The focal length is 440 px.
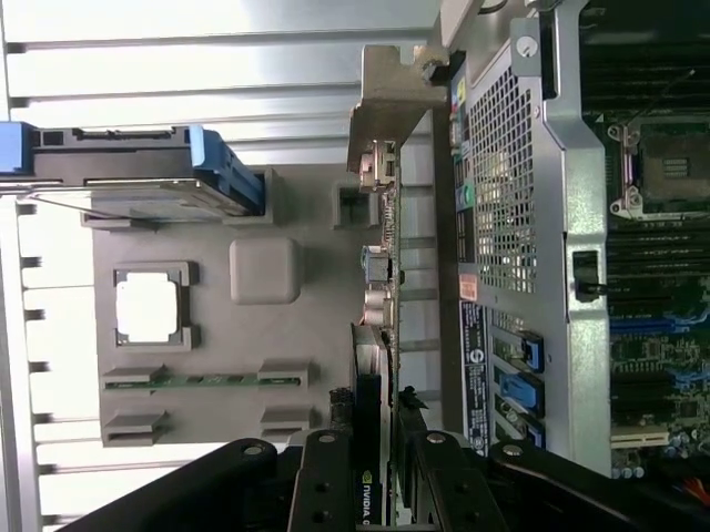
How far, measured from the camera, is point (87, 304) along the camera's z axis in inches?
13.04

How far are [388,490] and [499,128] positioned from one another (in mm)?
187

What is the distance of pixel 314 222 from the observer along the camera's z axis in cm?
32.8

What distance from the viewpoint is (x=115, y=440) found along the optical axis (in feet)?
1.00

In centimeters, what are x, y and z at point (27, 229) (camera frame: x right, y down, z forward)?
(-24.9, -3.1, 32.9)

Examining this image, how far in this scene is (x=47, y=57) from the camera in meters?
0.33

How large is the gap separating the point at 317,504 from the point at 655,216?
34.3cm

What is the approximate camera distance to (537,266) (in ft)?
0.63

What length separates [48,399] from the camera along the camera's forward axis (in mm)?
333

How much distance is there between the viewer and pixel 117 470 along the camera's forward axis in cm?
33.6

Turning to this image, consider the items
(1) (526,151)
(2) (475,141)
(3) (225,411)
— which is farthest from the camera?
(3) (225,411)

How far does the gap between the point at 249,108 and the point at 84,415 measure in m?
0.27

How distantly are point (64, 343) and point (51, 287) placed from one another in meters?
0.04

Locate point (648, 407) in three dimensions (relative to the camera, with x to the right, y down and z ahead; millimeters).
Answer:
(221, 102, 324)

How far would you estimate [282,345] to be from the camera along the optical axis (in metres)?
0.33

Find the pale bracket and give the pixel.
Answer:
(388, 99)

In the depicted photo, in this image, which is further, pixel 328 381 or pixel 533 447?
pixel 328 381

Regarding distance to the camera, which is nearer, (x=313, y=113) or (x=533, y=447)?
(x=533, y=447)
